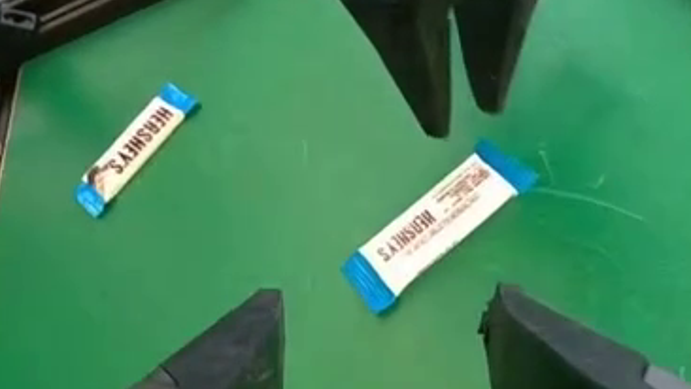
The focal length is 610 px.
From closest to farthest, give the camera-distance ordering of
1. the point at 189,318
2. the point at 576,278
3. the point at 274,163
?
1. the point at 576,278
2. the point at 189,318
3. the point at 274,163

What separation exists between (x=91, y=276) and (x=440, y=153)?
21.3cm

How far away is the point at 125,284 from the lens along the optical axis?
34.2 cm

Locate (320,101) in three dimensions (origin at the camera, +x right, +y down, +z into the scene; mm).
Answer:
(-15, -55, 361)

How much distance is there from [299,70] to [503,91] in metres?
0.151

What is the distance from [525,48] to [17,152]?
35.5cm

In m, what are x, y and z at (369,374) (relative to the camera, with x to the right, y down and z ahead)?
(0.010, 0.079, 0.268)

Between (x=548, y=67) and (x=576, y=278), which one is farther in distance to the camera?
(x=548, y=67)

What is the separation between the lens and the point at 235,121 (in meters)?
0.378

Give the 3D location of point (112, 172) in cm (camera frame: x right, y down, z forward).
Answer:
(-14.6, -1.4, 38.1)

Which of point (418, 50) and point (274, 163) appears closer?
point (418, 50)

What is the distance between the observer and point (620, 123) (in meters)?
0.287

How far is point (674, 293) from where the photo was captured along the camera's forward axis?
242 mm

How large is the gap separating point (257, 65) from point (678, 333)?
280 millimetres

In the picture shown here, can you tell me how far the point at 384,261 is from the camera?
29.1 centimetres

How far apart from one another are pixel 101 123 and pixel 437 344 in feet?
0.935

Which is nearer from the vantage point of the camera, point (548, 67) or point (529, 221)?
point (529, 221)

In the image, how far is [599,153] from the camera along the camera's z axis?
28.3 cm

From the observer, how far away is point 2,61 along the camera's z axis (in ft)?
1.596

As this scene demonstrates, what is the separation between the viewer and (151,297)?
1.087 ft

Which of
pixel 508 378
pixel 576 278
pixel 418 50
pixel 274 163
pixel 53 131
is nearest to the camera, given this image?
pixel 508 378

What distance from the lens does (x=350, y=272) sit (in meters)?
0.295

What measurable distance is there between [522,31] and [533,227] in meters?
0.085
